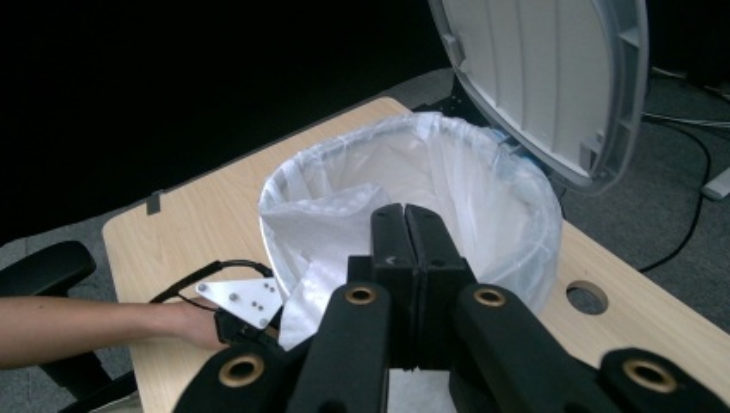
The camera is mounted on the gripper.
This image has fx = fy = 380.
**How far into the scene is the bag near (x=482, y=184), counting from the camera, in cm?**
32.8

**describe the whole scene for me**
A round bin lined with thin white plastic sits on a light wood tabletop, its pale lid tipped up on the right. Black gripper arms come in from the bottom of the view, and a person's bare forearm reaches in from the left near a white triangular plate. The background is mostly black, with grey carpet and some cables on the right.

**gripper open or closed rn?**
Closed.

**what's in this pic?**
A black gripper is in front of a bin with a white plastic liner and a raised lid, on a light wood table, with someone's arm reaching in from the left.

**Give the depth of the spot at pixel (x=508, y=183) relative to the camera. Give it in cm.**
29.9

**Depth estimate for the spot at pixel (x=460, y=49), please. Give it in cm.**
30.8

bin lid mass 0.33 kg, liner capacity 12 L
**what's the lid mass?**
0.33 kg

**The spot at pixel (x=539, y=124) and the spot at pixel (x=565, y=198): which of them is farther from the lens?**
spot at pixel (x=565, y=198)

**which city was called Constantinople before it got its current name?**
Istanbul was formerly called Constantinople.

